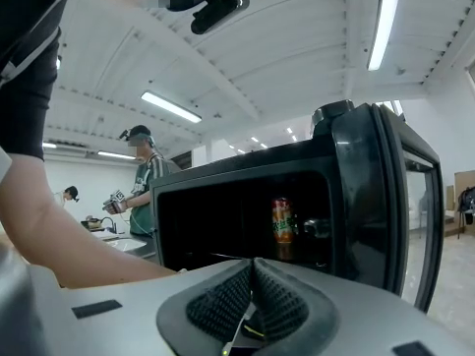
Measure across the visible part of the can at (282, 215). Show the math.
Real size: about 10.6 cm
Opposite edges: (282, 197), (283, 243)
Size in pixels = sqrt((283 - 282)^2 + (243 - 197)^2) = 46 px
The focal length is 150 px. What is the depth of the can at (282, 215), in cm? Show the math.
Depth = focal length * real size / size in pixels = 150 * 10.6 / 46 = 34.6 cm
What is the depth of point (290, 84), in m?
2.404
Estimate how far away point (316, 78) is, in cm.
223.7
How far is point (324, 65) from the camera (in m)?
1.912
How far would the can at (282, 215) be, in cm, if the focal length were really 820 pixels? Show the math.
Depth = focal length * real size / size in pixels = 820 * 10.6 / 46 = 189.0 cm
